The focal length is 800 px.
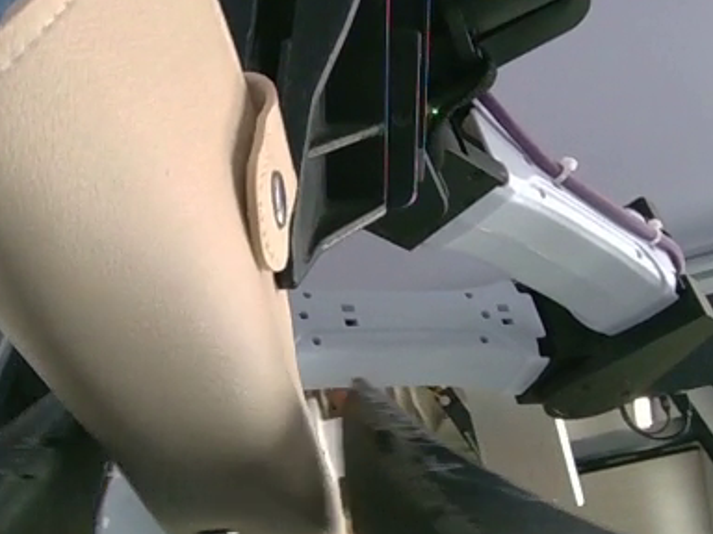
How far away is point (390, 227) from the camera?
0.359m

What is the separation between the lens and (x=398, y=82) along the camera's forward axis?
0.228m

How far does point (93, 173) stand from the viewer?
0.086 metres

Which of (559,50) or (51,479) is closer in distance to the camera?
(51,479)

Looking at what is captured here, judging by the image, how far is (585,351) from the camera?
0.516 m

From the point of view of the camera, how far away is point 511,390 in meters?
0.534

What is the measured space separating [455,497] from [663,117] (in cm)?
78.5

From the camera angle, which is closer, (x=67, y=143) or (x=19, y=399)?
(x=67, y=143)

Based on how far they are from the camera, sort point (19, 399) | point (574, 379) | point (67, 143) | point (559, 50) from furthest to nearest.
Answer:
1. point (559, 50)
2. point (574, 379)
3. point (19, 399)
4. point (67, 143)

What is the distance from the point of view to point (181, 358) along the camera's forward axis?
105 millimetres

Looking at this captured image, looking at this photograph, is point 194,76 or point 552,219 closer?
point 194,76

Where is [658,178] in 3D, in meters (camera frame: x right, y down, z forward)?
(0.289, -0.085, 0.839)

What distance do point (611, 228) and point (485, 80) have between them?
171mm

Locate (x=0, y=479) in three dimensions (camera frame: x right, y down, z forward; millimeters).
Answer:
(-41, 25, 87)

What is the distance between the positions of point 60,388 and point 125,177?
0.033 meters

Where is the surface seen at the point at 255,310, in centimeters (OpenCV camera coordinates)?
(-1.5, 0.6, 11.6)

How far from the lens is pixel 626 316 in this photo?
0.496m

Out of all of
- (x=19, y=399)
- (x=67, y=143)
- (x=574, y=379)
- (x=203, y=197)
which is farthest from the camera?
(x=574, y=379)

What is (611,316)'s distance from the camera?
0.494m

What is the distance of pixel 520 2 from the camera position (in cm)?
29.8

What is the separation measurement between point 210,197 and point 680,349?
45.4cm

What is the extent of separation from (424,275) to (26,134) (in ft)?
2.506

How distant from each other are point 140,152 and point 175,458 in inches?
1.90
